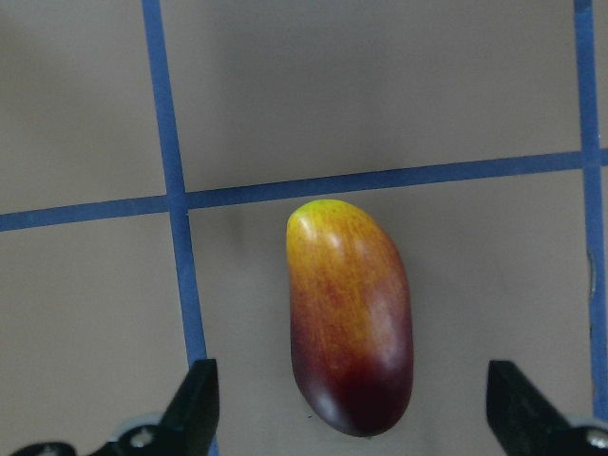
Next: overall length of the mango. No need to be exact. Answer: close to 11cm
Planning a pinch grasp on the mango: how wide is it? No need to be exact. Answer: It's about 6cm across.
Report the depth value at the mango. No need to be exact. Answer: I'd estimate 20cm.
